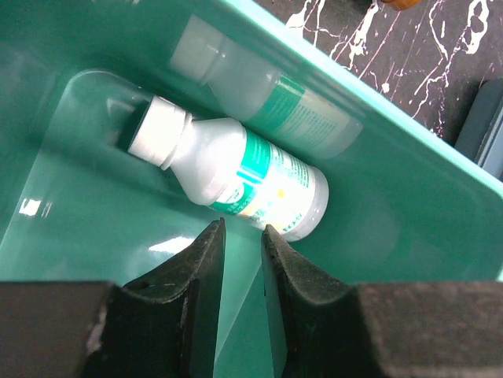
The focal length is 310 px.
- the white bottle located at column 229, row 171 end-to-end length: 9.7 cm
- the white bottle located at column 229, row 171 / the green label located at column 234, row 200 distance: 1.5 cm
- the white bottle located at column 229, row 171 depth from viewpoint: 13.7 cm
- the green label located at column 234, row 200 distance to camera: 14.5 cm
